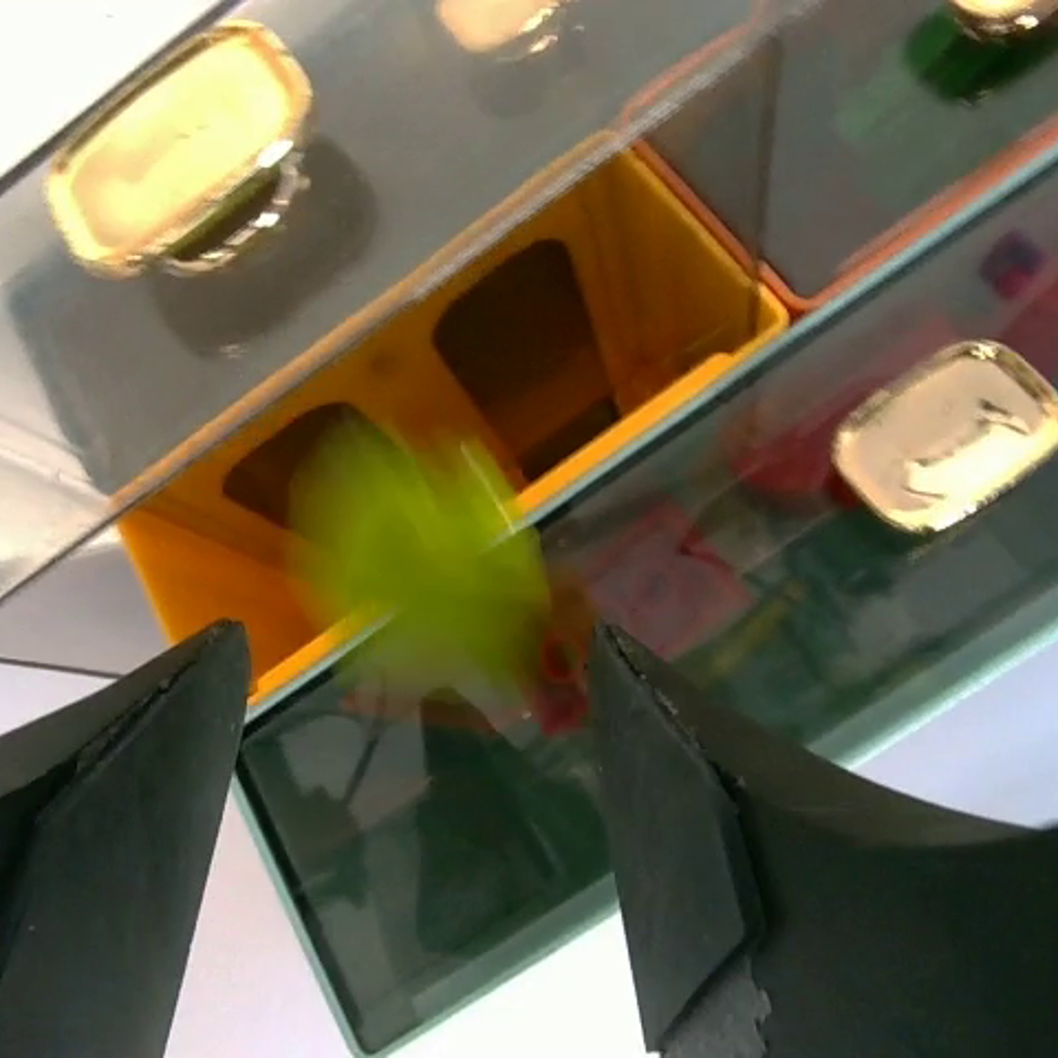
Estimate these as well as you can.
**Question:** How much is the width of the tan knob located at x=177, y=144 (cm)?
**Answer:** 2.4 centimeters

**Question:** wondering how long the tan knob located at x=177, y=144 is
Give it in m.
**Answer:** 0.038 meters

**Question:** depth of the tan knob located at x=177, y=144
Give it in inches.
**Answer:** 4.5 inches

